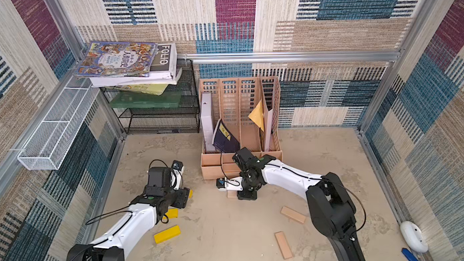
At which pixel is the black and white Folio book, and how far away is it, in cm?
(164, 70), 81.7 cm
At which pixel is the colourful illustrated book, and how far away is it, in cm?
(107, 62), 81.9 cm
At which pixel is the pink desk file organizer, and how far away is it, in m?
(234, 112), 1.190 m
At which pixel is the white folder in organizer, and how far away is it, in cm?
(207, 112), 100.2 cm
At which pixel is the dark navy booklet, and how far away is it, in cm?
(223, 139), 107.1 cm
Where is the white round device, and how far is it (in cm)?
(411, 233), 85.6 cm
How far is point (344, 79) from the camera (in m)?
1.069
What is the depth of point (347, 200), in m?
0.600
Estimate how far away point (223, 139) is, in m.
1.071
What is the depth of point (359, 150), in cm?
115.3
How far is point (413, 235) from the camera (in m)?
0.852
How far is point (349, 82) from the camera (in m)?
1.079
